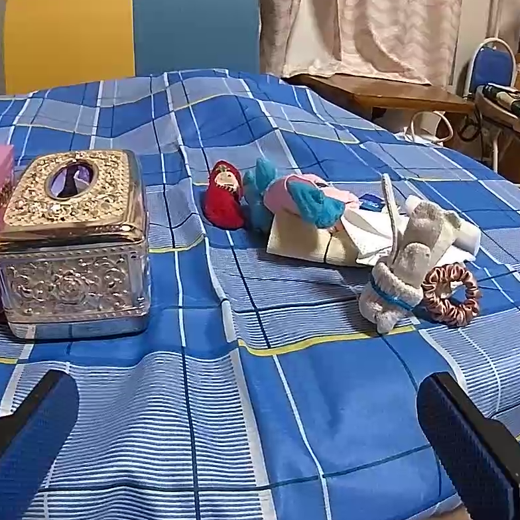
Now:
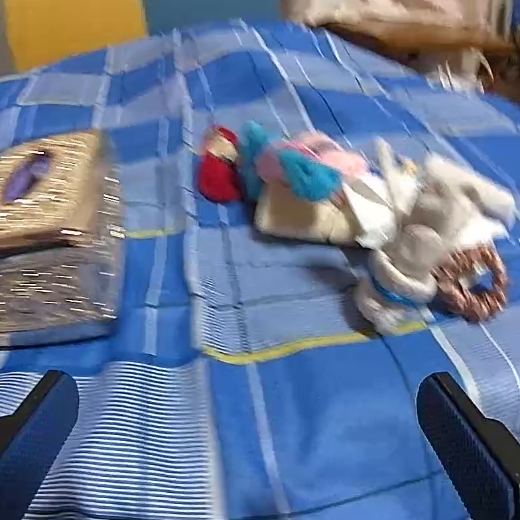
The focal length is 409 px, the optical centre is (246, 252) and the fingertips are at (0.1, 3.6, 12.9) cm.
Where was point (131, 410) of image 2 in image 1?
[173, 393]
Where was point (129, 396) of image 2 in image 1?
[170, 382]
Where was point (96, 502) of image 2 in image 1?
[150, 474]
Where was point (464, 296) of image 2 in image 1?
[444, 304]
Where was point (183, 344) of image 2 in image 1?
[215, 339]
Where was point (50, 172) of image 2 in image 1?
[92, 177]
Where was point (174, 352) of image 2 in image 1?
[207, 346]
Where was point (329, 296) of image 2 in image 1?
[333, 304]
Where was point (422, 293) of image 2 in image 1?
[416, 298]
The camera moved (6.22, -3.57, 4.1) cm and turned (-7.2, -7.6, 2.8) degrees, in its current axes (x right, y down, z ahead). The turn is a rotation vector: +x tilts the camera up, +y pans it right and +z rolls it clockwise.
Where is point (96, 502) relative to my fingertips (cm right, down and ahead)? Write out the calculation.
Match in image 1: (150, 474)
Lens distortion: too large to triangulate
Depth by eye ≈ 18.6 cm
Right of the camera ≈ -8.4 cm
Down from the camera ≈ 14.0 cm
From the fingertips = (right, down, depth) - fingertips = (-8.4, 14.0, 18.6) - (0.1, 3.6, 12.9) = (-8.5, 10.4, 5.7) cm
If I closed now, would that point be between the fingertips? no
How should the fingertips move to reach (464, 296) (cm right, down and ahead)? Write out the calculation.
Match in image 1: (444, 304)
Lens distortion: noticeable, but triangulation still works here
Corrected for the turn = (444, 304) rotated by (7.2, 7.6, -2.8) degrees = (516, 243)
Shift in y = 243 - 296 = -53 px
Pixels from centre = 243 - 252 = -9 px
Depth = (focal length × move down - pixels from centre × move ahead) / shift = (409 × (-3.57) - (-9) × 4.1) / (-53) = (-1460.13 - (-36.9)) / (-53) = -1423.23 / (-53) = 26.9 cm
Right of the camera ≈ 16.1 cm
Down from the camera ≈ 3.2 cm
From the fingertips = (right, down, depth) - fingertips = (16.1, 3.2, 26.9) - (0.1, 3.6, 12.9) = (16.0, -0.4, 14.0) cm
If I closed now, would that point be between the fingertips? no
